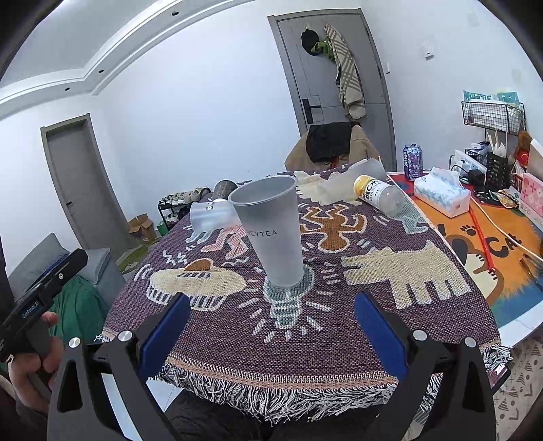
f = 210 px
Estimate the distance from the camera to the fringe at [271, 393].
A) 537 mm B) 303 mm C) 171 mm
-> C
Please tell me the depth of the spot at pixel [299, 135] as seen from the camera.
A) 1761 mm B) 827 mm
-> A
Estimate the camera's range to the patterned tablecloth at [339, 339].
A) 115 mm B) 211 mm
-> B
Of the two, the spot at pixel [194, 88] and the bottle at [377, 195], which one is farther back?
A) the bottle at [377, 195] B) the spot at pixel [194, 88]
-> B
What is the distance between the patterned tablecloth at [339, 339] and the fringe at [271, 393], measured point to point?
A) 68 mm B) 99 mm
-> B
